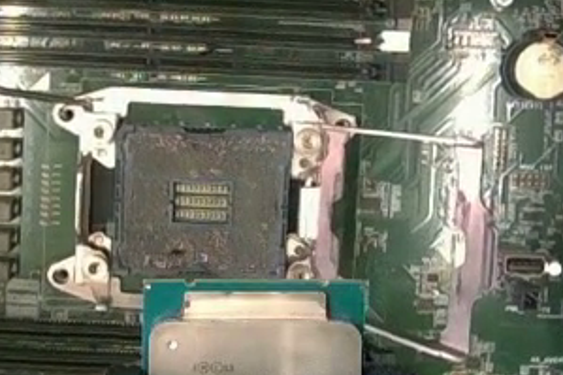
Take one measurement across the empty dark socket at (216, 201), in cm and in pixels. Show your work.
Physical size ≈ 5.7 cm
Opposite edges: (117, 199), (285, 204)
Size in the image = √((285 - 117)² + (204 - 199)²) = 168 px
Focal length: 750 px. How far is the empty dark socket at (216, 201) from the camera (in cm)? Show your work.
Distance from the camera = focal length · physical size / size in the image = 750 · 5.7 / 168 = 25.4 cm
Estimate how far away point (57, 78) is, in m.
0.256
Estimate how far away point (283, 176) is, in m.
0.254
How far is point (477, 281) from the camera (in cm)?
26.1
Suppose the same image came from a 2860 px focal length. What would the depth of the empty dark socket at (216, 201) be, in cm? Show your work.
Distance from the camera = focal length · physical size / size in the image = 2860 · 5.7 / 168 = 97.0 cm
